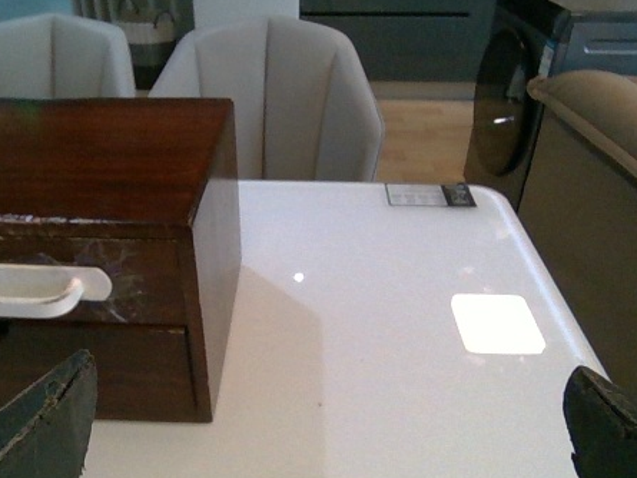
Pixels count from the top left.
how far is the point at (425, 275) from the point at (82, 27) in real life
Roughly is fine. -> about 96 cm
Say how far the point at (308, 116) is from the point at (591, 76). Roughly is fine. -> about 86 cm
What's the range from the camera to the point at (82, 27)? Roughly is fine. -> about 122 cm
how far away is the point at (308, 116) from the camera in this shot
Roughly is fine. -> about 123 cm
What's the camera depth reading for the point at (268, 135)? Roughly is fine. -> about 128 cm
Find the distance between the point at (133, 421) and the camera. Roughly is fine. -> about 50 cm
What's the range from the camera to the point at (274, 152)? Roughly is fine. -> about 128 cm
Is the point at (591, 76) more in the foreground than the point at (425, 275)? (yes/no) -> no
